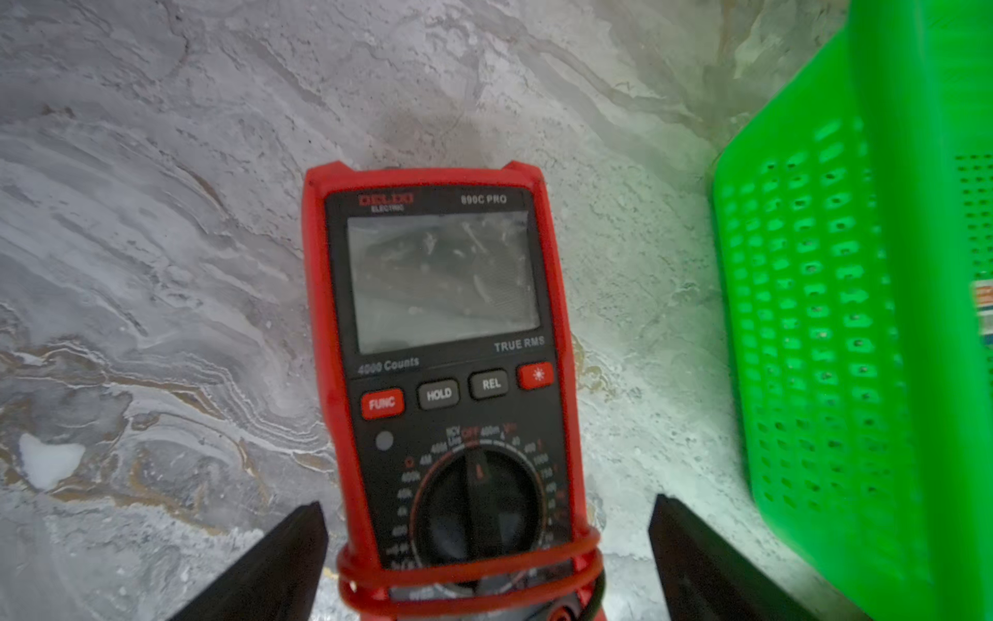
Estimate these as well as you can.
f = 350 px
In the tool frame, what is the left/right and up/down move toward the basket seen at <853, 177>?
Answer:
right: 10.7cm, then up: 7.6cm
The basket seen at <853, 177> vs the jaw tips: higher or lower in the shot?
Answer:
higher
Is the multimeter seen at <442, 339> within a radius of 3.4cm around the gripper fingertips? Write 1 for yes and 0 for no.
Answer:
0
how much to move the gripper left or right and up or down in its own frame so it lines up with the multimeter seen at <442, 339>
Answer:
left: 1.3cm, then up: 3.6cm
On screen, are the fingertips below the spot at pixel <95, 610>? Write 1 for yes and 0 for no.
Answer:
0
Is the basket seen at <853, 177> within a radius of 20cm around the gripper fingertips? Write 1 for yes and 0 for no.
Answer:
1
